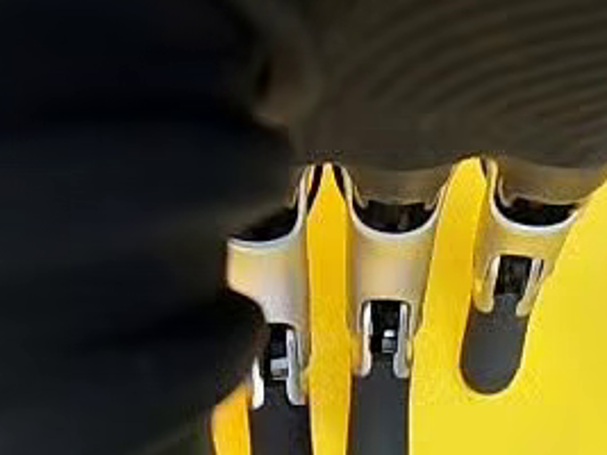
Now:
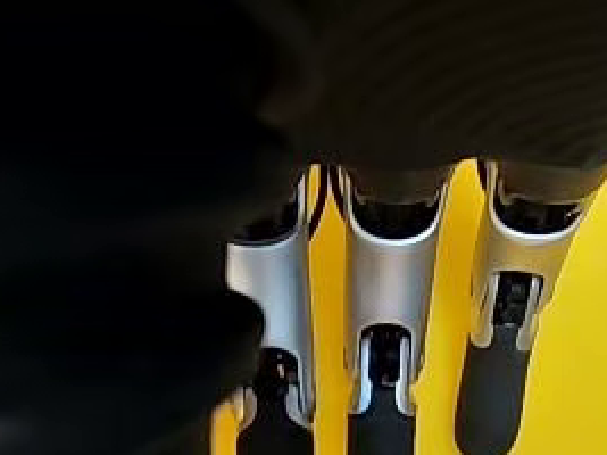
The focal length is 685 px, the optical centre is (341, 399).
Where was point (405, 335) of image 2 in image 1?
moved
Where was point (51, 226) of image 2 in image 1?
on the gripper
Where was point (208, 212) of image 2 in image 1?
on the gripper
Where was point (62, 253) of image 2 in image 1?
on the gripper
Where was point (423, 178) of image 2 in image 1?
on the gripper
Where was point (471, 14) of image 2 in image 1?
on the gripper
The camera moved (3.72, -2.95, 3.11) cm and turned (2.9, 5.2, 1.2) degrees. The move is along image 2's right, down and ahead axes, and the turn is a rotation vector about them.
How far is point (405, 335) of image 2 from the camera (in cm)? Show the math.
Match in image 1: it moved, so can't triangulate
Estimated depth: about 13.1 cm
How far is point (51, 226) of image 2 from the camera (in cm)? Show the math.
Match in image 1: it moves with the camera, so can't triangulate
Estimated depth: about 5.0 cm
